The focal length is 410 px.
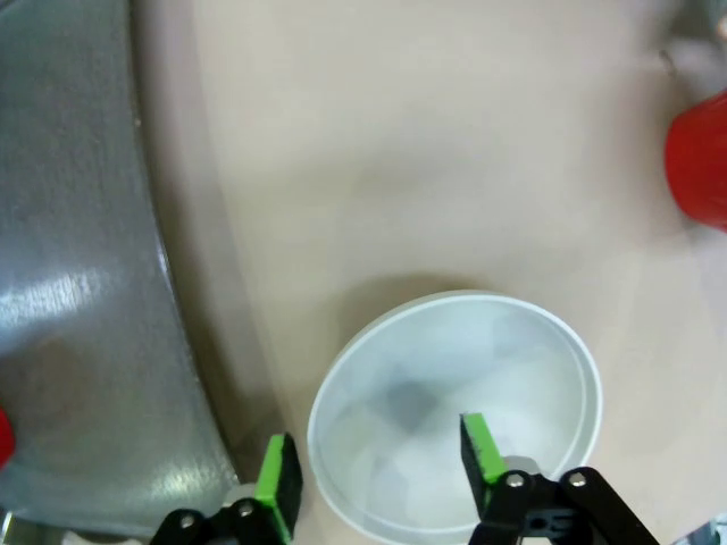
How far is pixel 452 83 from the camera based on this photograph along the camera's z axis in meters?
0.159

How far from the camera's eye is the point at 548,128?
167 millimetres

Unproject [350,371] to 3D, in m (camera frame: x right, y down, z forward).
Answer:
(-0.002, 0.036, 0.160)

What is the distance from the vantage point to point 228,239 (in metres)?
0.166

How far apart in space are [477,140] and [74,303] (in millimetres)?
198

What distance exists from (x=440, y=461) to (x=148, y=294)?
0.492ft

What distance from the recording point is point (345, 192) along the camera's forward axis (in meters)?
0.166

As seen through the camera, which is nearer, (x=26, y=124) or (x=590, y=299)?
(x=26, y=124)

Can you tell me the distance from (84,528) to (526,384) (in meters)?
0.278

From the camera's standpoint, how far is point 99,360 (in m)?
0.170

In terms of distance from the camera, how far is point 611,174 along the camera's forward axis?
175 millimetres

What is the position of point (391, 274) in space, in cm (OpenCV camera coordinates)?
(1.6, -0.3, 17.6)

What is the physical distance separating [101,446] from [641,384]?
1.038ft

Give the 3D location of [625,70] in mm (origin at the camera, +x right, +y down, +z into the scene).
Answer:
(142, -111, 163)

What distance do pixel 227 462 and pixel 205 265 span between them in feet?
0.331

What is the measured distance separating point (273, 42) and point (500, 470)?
0.567 feet

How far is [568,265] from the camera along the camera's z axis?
0.184 metres

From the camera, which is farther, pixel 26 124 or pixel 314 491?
pixel 314 491

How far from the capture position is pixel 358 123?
0.525 ft

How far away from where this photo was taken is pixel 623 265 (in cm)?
18.8
